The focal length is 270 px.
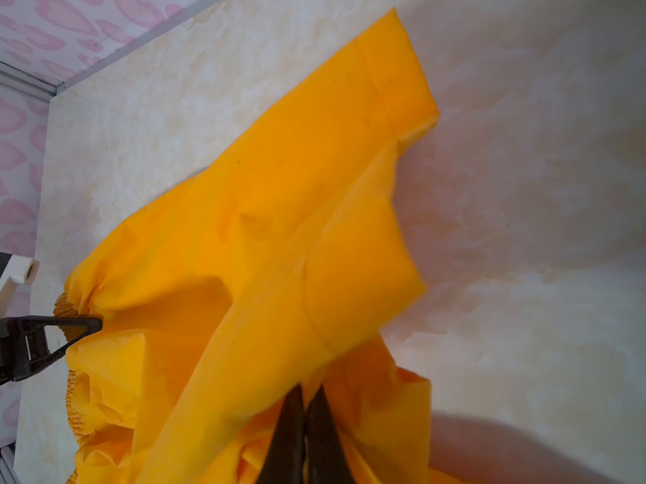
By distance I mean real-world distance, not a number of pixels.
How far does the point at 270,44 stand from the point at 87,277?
33.5 centimetres

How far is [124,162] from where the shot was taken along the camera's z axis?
1.156ft

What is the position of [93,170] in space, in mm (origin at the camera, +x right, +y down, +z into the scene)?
(-359, -104, 397)

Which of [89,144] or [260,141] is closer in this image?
[260,141]

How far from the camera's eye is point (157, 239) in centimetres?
27.0

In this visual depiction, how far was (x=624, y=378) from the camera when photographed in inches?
5.13

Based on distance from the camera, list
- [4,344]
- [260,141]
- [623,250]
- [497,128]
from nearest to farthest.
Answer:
[623,250]
[497,128]
[260,141]
[4,344]

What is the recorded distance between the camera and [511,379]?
14.8cm

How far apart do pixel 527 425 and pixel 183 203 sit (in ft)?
0.954

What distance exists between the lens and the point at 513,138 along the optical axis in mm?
154

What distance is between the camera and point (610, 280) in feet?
0.440

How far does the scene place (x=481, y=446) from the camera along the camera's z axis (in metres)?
0.152

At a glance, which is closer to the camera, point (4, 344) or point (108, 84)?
point (4, 344)

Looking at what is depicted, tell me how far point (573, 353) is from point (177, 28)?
0.444 meters

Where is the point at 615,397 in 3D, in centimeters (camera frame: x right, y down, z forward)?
(13.0, 6.5, 13.1)

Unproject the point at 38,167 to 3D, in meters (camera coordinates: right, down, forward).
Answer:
(-0.631, -0.154, 0.555)

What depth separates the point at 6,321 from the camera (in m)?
0.269

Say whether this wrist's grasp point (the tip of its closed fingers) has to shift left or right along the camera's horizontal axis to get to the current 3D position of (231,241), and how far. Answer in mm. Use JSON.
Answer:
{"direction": "left", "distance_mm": 68}

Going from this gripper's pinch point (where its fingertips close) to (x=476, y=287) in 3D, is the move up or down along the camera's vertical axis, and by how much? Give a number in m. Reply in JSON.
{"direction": "up", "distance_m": 0.027}

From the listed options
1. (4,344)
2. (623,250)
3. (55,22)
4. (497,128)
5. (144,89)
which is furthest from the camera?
(55,22)

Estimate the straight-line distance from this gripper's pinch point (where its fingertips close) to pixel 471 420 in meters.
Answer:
0.115

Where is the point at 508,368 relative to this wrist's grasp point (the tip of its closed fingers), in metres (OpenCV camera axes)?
(0.104, 0.011, 0.055)

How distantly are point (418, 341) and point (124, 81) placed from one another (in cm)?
47.2

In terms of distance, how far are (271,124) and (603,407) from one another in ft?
0.789

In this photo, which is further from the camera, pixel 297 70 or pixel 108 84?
pixel 108 84

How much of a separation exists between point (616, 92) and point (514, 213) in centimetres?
6.4

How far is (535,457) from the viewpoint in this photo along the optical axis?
0.465ft
